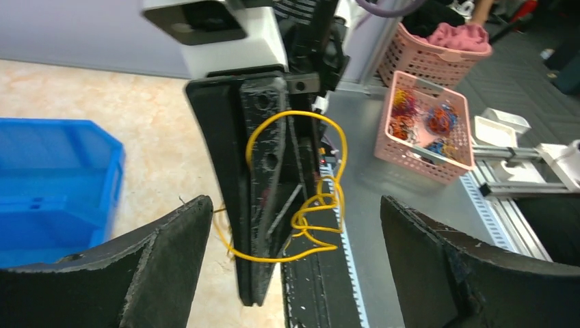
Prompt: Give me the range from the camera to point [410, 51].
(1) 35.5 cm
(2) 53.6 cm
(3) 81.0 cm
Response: 3

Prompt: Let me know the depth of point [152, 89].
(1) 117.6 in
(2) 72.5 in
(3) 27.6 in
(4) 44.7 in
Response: 3

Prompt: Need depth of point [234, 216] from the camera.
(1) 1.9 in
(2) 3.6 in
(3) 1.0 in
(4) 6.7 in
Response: 4

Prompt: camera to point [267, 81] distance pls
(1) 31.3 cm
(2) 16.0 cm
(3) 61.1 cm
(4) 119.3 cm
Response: 2

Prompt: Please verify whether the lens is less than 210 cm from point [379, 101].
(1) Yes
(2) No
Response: 1

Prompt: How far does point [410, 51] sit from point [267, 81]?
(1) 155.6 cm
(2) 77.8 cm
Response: 2

